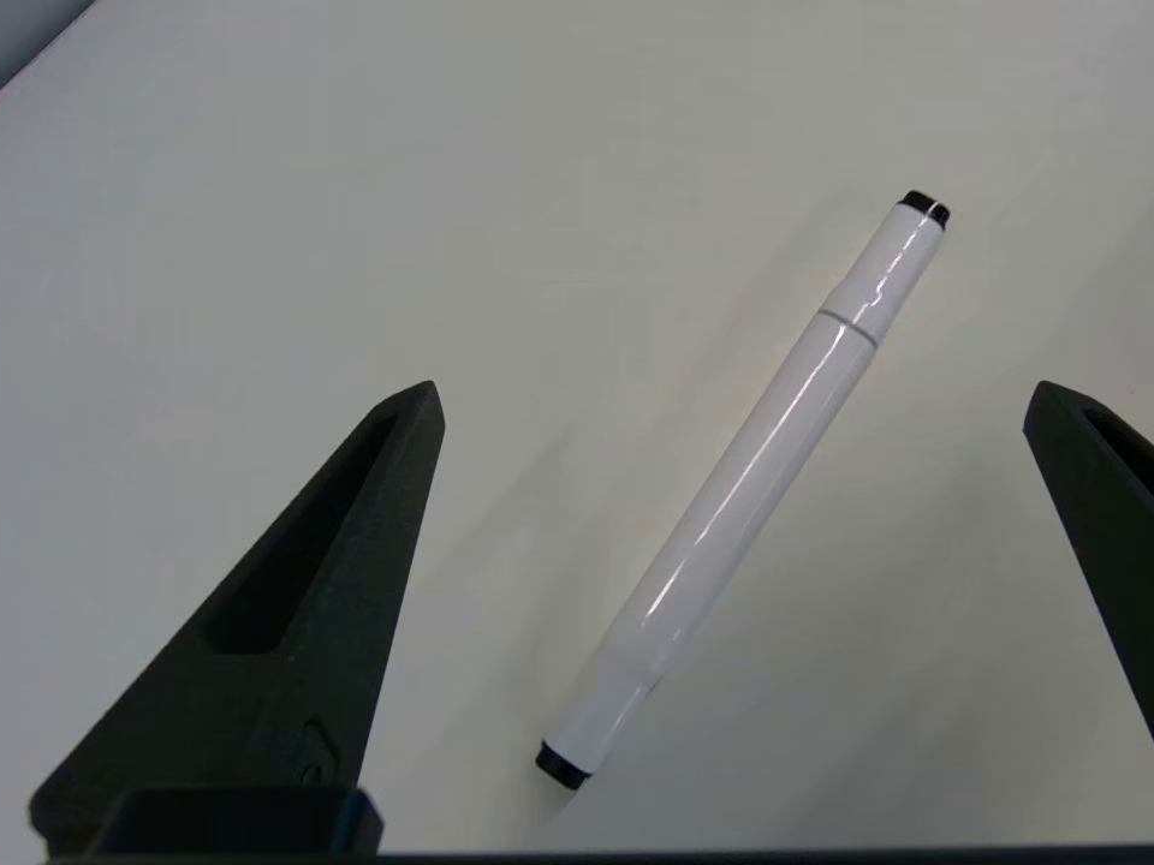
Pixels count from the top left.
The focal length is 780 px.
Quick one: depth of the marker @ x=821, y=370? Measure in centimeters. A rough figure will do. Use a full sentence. In camera coordinates, the marker @ x=821, y=370 has a depth of 18 centimeters.
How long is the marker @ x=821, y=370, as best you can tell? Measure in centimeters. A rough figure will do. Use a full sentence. End to end, the marker @ x=821, y=370 spans about 15 centimeters.
